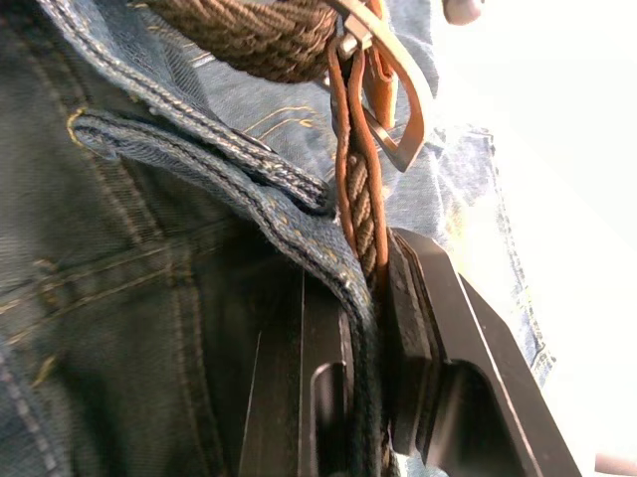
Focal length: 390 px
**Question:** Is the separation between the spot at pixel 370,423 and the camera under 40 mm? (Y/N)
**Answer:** N

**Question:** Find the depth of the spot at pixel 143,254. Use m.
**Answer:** 0.104 m or so.

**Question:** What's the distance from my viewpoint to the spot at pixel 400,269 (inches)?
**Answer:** I'd say 2.8 in.

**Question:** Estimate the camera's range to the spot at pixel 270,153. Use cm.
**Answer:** Its depth is about 7.6 cm.

